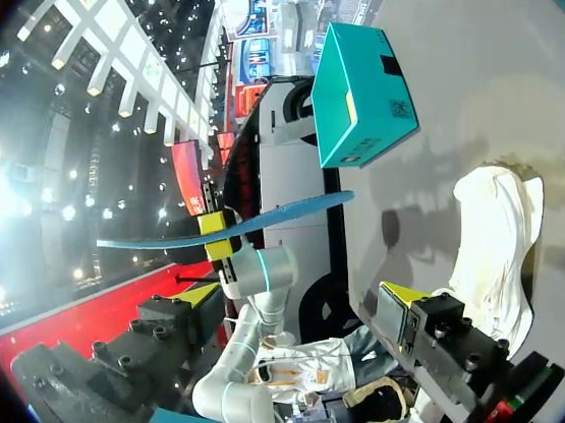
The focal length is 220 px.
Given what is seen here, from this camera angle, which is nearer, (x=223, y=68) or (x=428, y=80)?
(x=428, y=80)

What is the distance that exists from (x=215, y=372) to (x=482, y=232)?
615mm

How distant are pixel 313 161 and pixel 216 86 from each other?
18.103 ft

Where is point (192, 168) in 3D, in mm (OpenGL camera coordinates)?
(-2545, 1207, -5663)

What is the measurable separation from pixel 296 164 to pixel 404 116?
241.8 cm

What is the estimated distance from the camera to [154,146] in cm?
537.8

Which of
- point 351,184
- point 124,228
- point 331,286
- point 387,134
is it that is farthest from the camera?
point 124,228

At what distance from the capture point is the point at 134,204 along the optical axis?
4.64 metres

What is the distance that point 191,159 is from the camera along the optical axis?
5665 mm

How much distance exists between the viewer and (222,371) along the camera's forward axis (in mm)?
425

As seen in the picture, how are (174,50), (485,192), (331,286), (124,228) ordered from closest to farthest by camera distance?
1. (485,192)
2. (331,286)
3. (124,228)
4. (174,50)

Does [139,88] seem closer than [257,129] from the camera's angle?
No

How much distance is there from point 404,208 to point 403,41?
397 mm

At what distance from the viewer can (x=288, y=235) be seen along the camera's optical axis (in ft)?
8.75

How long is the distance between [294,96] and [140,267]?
5377 mm

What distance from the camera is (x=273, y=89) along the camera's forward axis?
2.74 metres

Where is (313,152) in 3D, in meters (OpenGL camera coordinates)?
(0.392, 0.782, -2.739)

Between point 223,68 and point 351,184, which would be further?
point 223,68

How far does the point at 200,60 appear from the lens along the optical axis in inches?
227.17

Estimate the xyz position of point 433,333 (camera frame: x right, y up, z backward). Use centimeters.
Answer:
(5.5, -4.7, -5.7)

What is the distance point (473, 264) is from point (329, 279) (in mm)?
2655

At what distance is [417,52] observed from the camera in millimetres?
273

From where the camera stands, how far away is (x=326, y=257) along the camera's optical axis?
2714 millimetres
